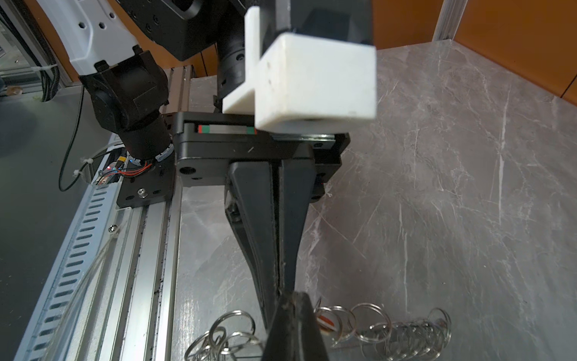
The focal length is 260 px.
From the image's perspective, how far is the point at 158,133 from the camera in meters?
0.379

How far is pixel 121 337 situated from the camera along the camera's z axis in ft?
0.850

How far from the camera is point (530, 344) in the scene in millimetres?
234

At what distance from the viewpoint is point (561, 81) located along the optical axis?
0.497m

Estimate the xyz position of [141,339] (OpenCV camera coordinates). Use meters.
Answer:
(-0.137, 0.138, 0.256)

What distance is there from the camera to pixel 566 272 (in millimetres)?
270

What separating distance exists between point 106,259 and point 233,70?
0.270m

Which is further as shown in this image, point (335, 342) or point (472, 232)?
point (472, 232)

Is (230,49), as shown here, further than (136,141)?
No

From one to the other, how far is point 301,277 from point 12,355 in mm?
271

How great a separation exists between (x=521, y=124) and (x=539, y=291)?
0.297m

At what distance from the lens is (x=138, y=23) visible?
193 mm

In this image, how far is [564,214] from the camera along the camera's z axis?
31.4 centimetres

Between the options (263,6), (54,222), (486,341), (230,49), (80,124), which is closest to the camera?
(263,6)

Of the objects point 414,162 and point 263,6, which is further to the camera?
point 414,162

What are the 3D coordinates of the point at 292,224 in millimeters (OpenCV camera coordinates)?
(2, 21, 134)

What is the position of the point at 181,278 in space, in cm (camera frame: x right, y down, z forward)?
(-11.5, 9.7, 28.9)

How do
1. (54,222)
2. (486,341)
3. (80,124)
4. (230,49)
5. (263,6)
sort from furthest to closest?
(80,124) → (54,222) → (486,341) → (230,49) → (263,6)

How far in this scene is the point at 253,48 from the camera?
0.091 m

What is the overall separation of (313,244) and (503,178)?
0.287 meters

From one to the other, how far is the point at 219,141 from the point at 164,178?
0.281 meters

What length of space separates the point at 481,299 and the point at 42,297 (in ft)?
1.469

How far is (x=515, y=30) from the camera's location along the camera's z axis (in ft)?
1.800
